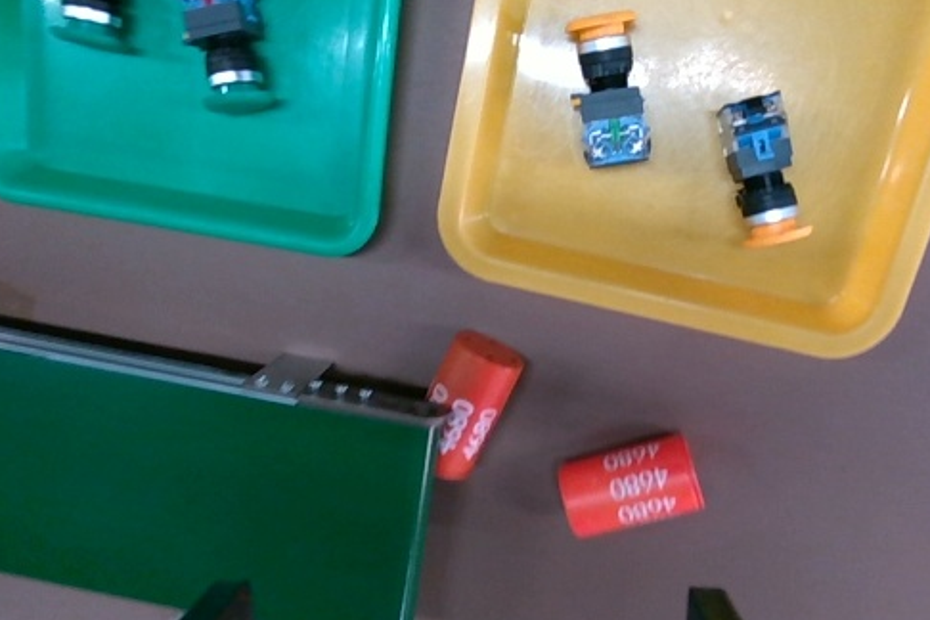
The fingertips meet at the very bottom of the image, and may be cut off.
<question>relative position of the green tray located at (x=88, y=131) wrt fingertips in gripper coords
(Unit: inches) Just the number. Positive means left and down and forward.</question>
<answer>10.0, -6.0, 12.2</answer>
